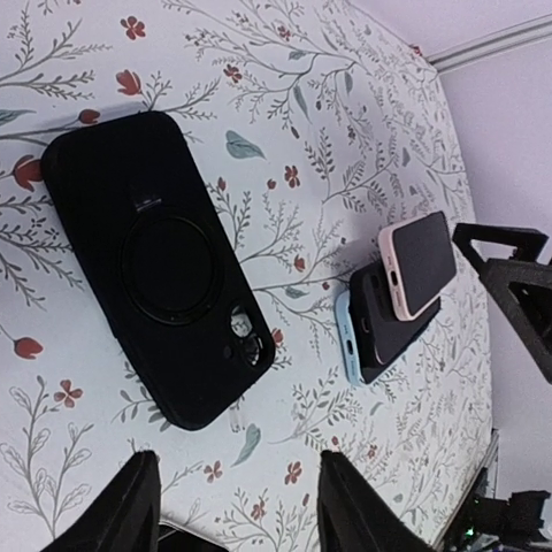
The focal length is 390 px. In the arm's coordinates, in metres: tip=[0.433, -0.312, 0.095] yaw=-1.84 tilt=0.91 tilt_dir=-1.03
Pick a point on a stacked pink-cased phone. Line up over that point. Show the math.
Stacked pink-cased phone: at (415, 266)
Where the gripper would land: (104, 412)
Offset right in the picture ≈ 0.235 m
Offset up in the picture ≈ 0.089 m
Picture right, in the arm's axes = (cos(yaw), sin(yaw)) = (cos(-1.84), sin(-1.84)) = (-0.266, -0.964)
Picture up, in the arm's axes = (-sin(yaw), cos(yaw)) = (0.964, -0.266)
Move = offset right * picture right + offset up * picture up = 0.235 * (-0.266, -0.964) + 0.089 * (0.964, -0.266) = (0.023, -0.250) m
Target = tip + move = (0.433, -0.312) + (0.023, -0.250) = (0.456, -0.562) m
Distance to move = sqrt(0.023^2 + (-0.250)^2) = 0.251 m
Lined up before the move (within 0.02 m)? 0.251 >= 0.02, so no
